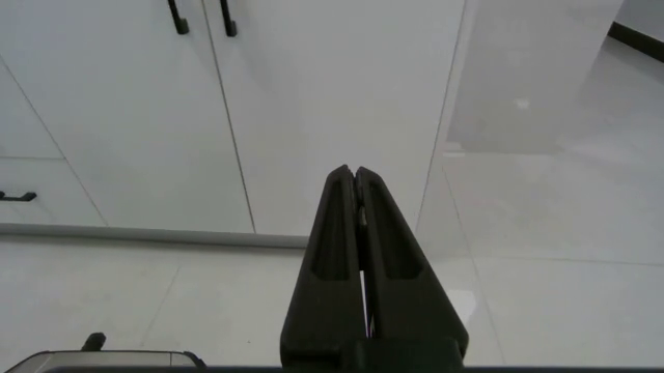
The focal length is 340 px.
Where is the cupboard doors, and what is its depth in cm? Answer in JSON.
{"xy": [311, 105], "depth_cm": 61.2}
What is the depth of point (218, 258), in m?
0.907
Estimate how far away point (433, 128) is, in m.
0.628
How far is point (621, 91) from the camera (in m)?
1.555
